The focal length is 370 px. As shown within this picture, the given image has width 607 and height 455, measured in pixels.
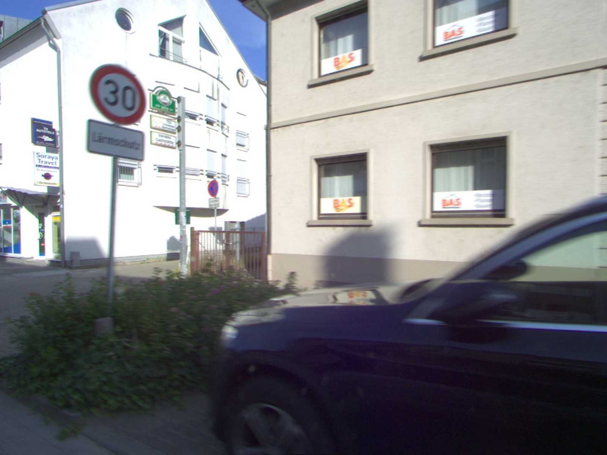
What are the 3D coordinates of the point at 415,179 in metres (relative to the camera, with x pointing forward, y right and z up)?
(7.46, 2.24, 0.91)

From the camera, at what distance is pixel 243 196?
904 inches

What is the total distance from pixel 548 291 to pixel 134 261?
54.9 feet

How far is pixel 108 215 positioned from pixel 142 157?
13.6 m

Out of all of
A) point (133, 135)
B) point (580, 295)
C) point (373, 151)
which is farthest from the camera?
point (373, 151)

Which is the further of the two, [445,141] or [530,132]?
[445,141]

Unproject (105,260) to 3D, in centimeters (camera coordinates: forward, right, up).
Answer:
(1586, -838, -134)

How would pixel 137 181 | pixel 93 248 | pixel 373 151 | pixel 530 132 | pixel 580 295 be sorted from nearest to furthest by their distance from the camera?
pixel 580 295, pixel 530 132, pixel 373 151, pixel 93 248, pixel 137 181

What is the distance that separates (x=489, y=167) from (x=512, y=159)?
0.68 metres

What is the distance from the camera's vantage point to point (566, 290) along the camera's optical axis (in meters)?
2.51

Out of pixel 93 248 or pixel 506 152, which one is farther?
pixel 93 248

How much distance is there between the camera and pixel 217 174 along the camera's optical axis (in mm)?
20382

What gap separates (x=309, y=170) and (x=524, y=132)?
4419 mm

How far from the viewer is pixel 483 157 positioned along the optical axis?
7188 mm

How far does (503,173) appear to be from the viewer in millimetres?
7000

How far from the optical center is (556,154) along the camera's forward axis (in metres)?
6.15

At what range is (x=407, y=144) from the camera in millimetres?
7558

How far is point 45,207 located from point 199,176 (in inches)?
274

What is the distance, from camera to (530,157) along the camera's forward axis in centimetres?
635

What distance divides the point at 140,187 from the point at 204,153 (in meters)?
3.77

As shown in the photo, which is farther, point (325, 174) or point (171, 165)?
point (171, 165)

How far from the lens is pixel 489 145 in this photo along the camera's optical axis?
6832 millimetres

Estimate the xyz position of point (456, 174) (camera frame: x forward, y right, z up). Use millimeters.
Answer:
(7469, 3076, 1014)
